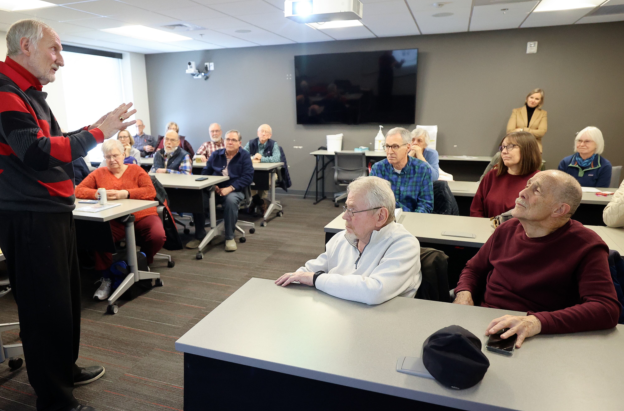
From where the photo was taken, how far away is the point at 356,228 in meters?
1.70

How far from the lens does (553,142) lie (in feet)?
21.8

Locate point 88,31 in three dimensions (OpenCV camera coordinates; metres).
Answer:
(-3.17, -2.47, 5.95)

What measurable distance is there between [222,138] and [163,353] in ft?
17.0

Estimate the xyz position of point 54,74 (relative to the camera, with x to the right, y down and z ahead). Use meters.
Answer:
(-1.09, -0.56, 1.77)

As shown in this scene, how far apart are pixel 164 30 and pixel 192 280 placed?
412 centimetres

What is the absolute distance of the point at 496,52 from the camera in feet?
21.7

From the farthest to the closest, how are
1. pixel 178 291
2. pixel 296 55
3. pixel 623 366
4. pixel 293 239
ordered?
pixel 296 55 > pixel 293 239 > pixel 178 291 > pixel 623 366

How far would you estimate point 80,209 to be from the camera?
3072mm

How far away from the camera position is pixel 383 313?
56.7 inches

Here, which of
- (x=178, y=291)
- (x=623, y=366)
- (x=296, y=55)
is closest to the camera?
(x=623, y=366)

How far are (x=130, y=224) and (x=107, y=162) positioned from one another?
732 mm

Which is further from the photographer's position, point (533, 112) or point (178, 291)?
point (533, 112)

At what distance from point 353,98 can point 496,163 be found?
449cm

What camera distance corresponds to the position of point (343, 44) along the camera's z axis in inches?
291

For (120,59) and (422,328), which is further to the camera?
(120,59)

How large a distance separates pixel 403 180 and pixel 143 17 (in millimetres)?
3921

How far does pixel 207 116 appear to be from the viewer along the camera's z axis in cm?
844

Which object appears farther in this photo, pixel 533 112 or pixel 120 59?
pixel 120 59

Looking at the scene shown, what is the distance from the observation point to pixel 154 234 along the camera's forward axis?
11.9ft

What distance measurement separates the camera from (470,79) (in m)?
6.82

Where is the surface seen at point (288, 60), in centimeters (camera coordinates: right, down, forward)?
(-43, -263, 771)

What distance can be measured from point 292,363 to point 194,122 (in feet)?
26.5
